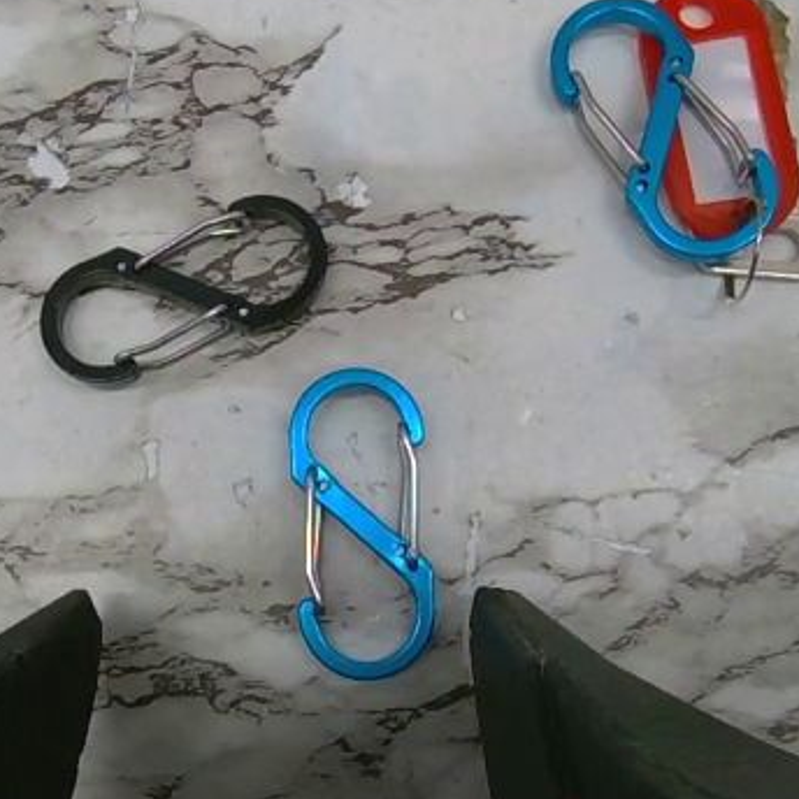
[request] From the camera's view, can you rule out the blue clip at (x=328, y=495) being to the right of the red tag at (x=721, y=19)?
Options: no | yes
[reply] yes
[request] If a scanner moves across this frame right to left, which of the black clip at (x=121, y=265) or the red tag at (x=721, y=19) gets scanned earlier?
Options: the red tag | the black clip
[reply] the red tag
[request] Sliding the black clip at (x=121, y=265) straight sideways in the image until it meets the blue clip at (x=328, y=495), which direction would it travel: left or right?
Options: left | right
[reply] right
[request] Turn the image a quarter turn counterclockwise. Which of the red tag at (x=721, y=19) or the black clip at (x=121, y=265) would then be further left?
Options: the red tag | the black clip
[reply] the red tag
